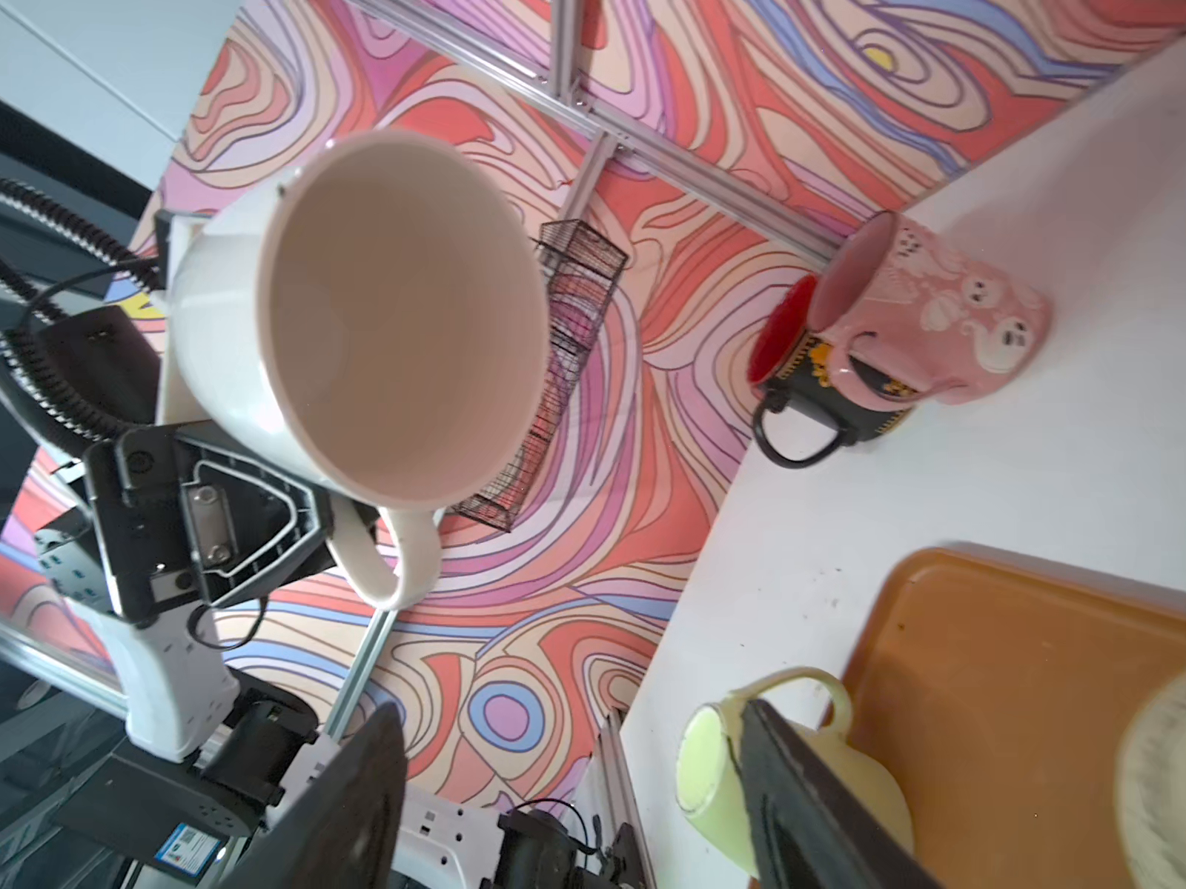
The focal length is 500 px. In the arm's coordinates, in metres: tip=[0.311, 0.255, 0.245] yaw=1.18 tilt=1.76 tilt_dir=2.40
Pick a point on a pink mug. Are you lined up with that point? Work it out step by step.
Pink mug: at (960, 324)
Going straight down, the gripper lands: below the image
Gap right in the image ≈ 0.216 m
Gap up in the image ≈ 0.232 m
Image right, in the arm's axes = (cos(yaw), sin(yaw)) = (cos(1.18), sin(1.18)) = (0.381, 0.925)
Image up, in the arm's axes = (-sin(yaw), cos(yaw)) = (-0.925, 0.381)
Move = gap right × image right + gap up × image up = 0.216 × (0.381, 0.925) + 0.232 × (-0.925, 0.381) = (-0.132, 0.288) m
Goal = tip + move = (0.311, 0.255) + (-0.132, 0.288) = (0.179, 0.543) m
Length of the move = √((-0.132)² + 0.288²) = 0.317 m
Lined up (within 0.02 m)? 0.317 ≥ 0.02, so no
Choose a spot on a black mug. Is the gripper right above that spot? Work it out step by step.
Black mug: at (815, 386)
Going straight down, the gripper lands: below the image
Gap right in the image ≈ 0.169 m
Gap up in the image ≈ 0.341 m
Image right, in the arm's axes = (cos(yaw), sin(yaw)) = (cos(1.18), sin(1.18)) = (0.381, 0.925)
Image up, in the arm's axes = (-sin(yaw), cos(yaw)) = (-0.925, 0.381)
Move = gap right × image right + gap up × image up = 0.169 × (0.381, 0.925) + 0.341 × (-0.925, 0.381) = (-0.251, 0.286) m
Goal = tip + move = (0.311, 0.255) + (-0.251, 0.286) = (0.060, 0.541) m
Length of the move = √((-0.251)² + 0.286²) = 0.381 m
Lined up (within 0.02 m)? 0.381 ≥ 0.02, so no
